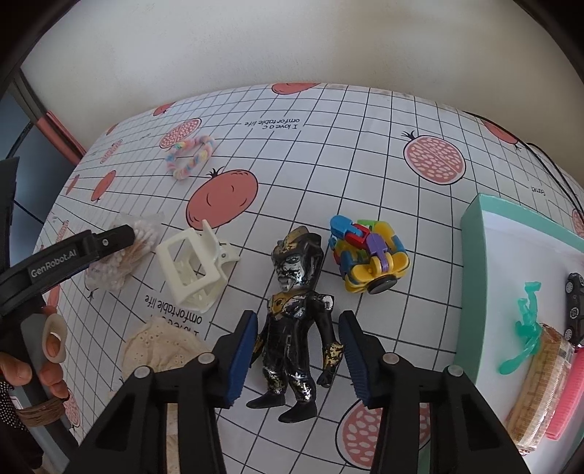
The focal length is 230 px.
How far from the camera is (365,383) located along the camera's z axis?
68mm

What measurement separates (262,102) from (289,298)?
0.832ft

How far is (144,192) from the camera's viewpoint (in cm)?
21.0

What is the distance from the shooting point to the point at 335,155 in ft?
0.568

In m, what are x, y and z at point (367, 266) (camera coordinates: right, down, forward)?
(0.034, 0.005, 0.103)

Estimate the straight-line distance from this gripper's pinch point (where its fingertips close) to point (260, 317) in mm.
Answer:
24

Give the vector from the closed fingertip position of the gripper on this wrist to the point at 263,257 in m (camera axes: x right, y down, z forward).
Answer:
(-0.023, -0.036, 0.020)

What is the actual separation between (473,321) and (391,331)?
0.163ft

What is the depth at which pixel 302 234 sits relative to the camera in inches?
4.71

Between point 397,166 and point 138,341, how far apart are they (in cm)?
23.1

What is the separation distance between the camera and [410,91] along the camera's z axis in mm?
235

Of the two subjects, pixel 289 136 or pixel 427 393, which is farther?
pixel 289 136

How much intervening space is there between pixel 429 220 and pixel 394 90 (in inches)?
10.13

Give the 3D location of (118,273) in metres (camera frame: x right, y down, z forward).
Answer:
(-0.156, 0.015, 0.152)

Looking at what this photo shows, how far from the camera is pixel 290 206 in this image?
0.527 feet

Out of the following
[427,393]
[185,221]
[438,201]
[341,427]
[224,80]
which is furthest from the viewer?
[224,80]

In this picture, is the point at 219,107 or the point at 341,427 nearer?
the point at 341,427

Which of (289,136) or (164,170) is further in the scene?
(164,170)

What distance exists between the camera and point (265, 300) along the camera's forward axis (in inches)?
5.41

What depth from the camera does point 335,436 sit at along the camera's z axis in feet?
0.320

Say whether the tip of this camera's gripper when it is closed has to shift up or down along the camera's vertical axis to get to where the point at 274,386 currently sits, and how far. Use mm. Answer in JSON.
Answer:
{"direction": "down", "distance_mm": 29}

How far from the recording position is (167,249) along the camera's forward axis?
0.131 meters

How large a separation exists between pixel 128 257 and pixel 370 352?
0.194 m

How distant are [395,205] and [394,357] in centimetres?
10.9

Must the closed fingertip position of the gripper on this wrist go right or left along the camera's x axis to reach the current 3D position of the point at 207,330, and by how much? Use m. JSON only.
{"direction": "left", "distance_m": 0.060}

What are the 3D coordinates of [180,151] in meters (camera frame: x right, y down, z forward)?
(-0.133, -0.121, 0.213)

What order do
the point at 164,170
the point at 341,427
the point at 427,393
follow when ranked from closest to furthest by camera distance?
the point at 427,393
the point at 341,427
the point at 164,170
